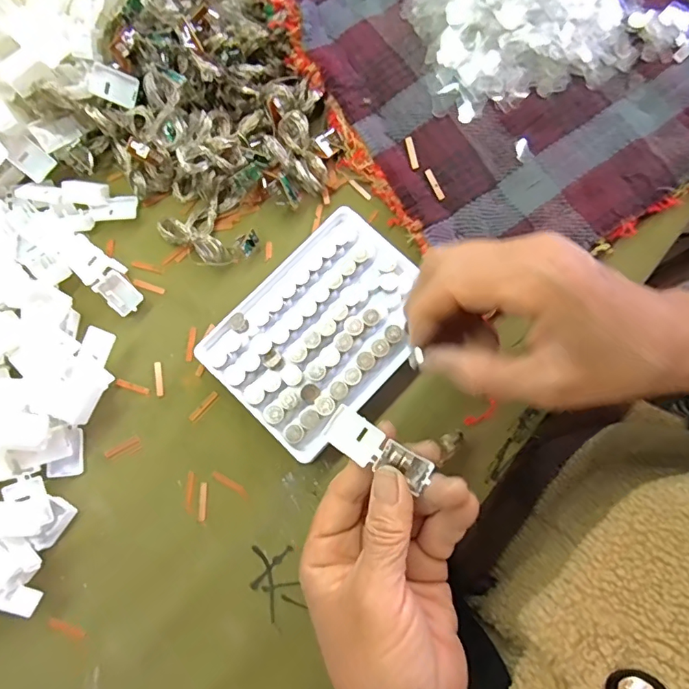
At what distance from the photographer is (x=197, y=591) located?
283 millimetres

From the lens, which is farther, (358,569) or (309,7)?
(309,7)

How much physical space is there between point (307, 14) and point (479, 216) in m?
0.174

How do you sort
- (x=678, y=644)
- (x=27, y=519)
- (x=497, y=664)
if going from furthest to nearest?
1. (x=497, y=664)
2. (x=27, y=519)
3. (x=678, y=644)

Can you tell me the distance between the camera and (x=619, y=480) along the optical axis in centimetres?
32.5

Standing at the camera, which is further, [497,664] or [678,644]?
[497,664]

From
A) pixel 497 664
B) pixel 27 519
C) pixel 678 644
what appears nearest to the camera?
pixel 678 644

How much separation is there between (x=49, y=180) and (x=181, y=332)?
144 mm

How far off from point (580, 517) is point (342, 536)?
0.562 feet

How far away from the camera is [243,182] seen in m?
0.319

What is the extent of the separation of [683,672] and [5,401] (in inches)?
13.65

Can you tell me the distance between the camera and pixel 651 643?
0.204 metres

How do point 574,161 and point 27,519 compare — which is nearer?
point 27,519

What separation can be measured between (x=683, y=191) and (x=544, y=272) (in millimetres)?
207

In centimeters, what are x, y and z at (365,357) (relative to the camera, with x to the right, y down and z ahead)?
(1.2, 0.8, 28.6)

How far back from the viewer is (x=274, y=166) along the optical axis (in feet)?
1.064

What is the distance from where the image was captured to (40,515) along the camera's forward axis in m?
0.279

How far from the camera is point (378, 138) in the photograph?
0.327 meters

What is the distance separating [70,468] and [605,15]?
45.1 cm

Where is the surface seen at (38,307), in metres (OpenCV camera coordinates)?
(-0.188, -0.022, 0.306)

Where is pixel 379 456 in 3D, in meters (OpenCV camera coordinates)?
(0.017, 0.055, 0.244)

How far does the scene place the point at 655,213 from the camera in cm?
32.3

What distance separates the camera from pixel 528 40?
13.00 inches
